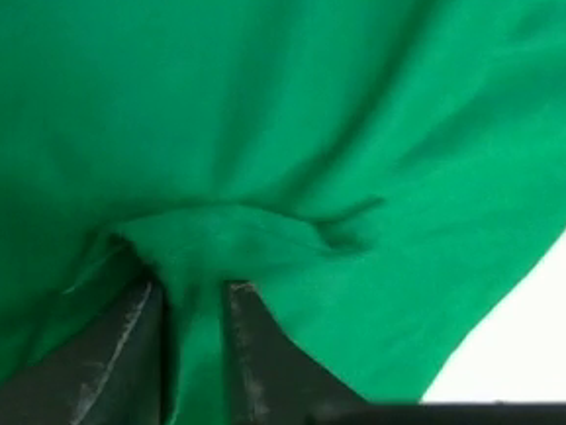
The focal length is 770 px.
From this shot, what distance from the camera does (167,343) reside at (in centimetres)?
15.4

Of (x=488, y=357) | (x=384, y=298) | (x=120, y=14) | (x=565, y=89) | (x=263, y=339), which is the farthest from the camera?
(x=488, y=357)

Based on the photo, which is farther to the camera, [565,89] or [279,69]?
[565,89]

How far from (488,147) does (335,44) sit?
0.061 metres

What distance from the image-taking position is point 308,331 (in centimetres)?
19.3

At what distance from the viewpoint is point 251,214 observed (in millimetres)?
170

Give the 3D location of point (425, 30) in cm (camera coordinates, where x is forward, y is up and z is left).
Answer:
(19.4, 4.6, -3.6)

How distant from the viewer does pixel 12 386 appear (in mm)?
89

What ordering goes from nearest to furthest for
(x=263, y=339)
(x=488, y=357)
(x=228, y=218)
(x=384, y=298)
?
(x=263, y=339), (x=228, y=218), (x=384, y=298), (x=488, y=357)

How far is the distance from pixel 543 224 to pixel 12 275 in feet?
0.554

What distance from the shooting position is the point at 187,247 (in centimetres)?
15.7

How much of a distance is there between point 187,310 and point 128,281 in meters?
0.015

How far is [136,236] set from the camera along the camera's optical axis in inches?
5.92

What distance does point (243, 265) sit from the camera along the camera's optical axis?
16.9cm

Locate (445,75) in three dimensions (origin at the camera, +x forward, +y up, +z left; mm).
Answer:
(203, 36, -42)

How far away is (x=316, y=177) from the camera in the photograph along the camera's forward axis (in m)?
0.183

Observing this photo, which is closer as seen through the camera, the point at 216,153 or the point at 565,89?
the point at 216,153

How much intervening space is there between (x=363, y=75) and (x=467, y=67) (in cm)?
3.7

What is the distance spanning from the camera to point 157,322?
138 millimetres

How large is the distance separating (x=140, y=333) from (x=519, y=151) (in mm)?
151

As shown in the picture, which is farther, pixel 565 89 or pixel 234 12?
pixel 565 89

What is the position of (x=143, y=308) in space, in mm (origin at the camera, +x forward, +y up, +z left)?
(122, -15, 22)

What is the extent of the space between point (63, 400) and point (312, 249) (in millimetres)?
104
